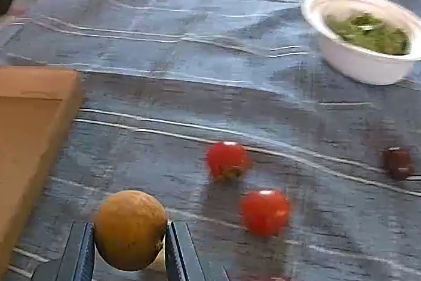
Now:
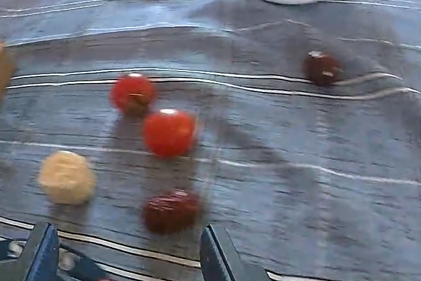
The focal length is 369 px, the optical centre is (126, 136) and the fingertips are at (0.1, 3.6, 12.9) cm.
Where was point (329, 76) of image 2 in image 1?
[404, 172]
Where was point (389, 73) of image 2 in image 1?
out of view
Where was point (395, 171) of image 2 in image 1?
out of view
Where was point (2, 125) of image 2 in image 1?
[73, 165]
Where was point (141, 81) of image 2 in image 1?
[238, 150]
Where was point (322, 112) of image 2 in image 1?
[394, 206]
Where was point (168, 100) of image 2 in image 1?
[256, 171]
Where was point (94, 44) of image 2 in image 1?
[173, 90]
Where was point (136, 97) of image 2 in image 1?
[236, 169]
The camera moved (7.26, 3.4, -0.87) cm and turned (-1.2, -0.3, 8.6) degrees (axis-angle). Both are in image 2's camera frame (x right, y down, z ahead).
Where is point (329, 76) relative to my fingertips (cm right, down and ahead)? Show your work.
Match in image 1: (404, 172)
Lens distortion: too large to triangulate
Depth ≈ 23.5 cm
Right of the camera ≈ 14.6 cm
Down from the camera ≈ -4.3 cm
From the fingertips = (right, down, depth) − fingertips = (14.6, -4.3, 23.5) − (0.1, 3.6, 12.9) = (14.5, -7.9, 10.6) cm
Between the fingers? no
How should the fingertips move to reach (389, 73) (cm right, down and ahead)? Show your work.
Match in image 1: out of view, so can't triangulate
Depth ≈ 22.0 cm
Right of the camera ≈ 19.6 cm
Down from the camera ≈ -4.7 cm
From the fingertips = (right, down, depth) − fingertips = (19.6, -4.7, 22.0) − (0.1, 3.6, 12.9) = (19.5, -8.3, 9.1) cm
Between the fingers? no
